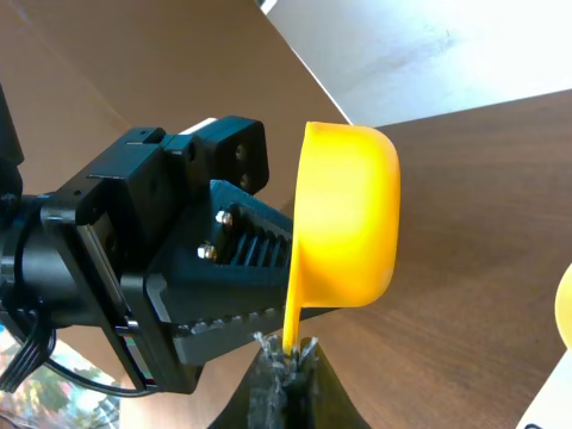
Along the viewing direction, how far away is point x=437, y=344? 35.0 centimetres
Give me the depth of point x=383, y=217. 10.4 centimetres
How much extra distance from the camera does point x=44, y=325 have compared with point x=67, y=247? 3.1 centimetres
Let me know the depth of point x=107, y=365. 83.6 centimetres
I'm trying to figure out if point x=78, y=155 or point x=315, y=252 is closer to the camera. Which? Point x=315, y=252
